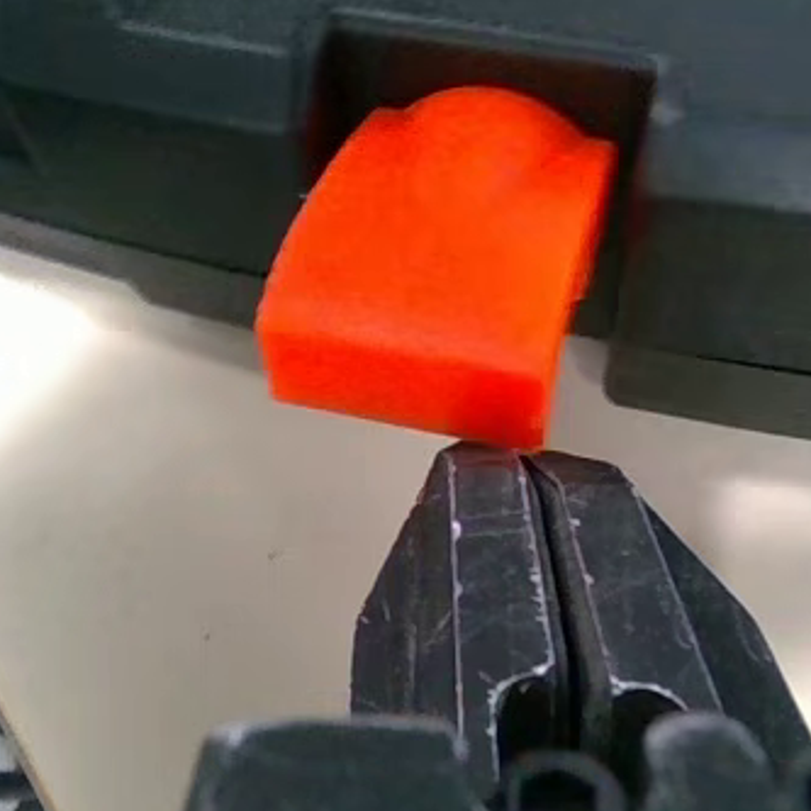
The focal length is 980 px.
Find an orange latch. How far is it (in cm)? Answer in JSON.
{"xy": [432, 266], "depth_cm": 8.4}
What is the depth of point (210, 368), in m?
0.153
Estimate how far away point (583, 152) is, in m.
0.093
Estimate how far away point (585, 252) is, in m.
0.091
